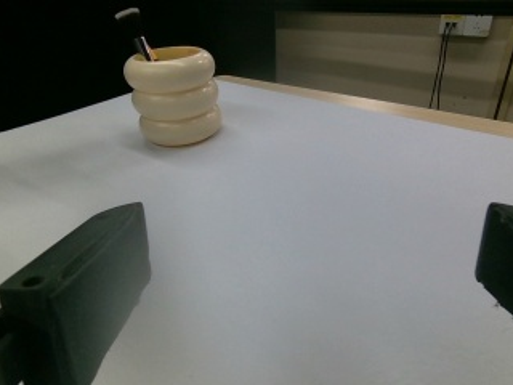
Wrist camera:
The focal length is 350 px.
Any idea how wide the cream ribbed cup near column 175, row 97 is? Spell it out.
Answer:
Ninety-nine millimetres.
